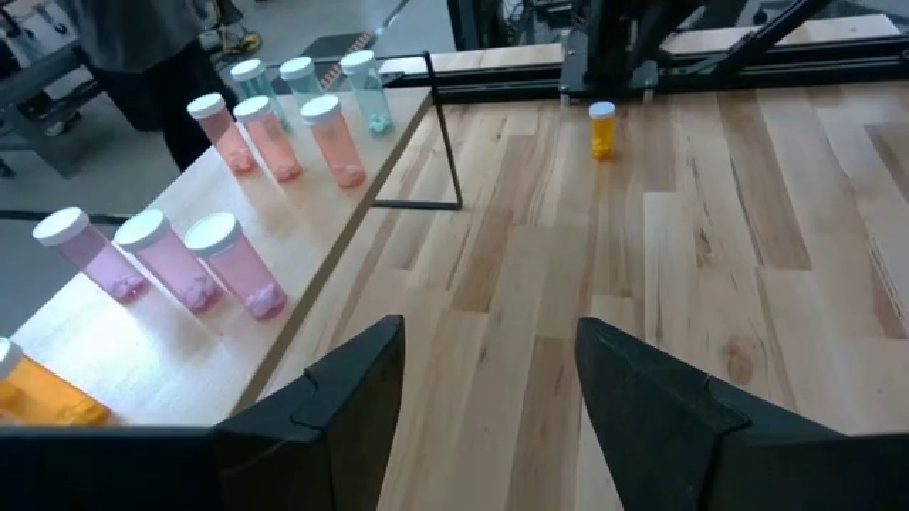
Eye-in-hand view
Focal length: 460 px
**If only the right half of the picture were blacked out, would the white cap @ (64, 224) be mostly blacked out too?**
no

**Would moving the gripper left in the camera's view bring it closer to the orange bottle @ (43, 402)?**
yes

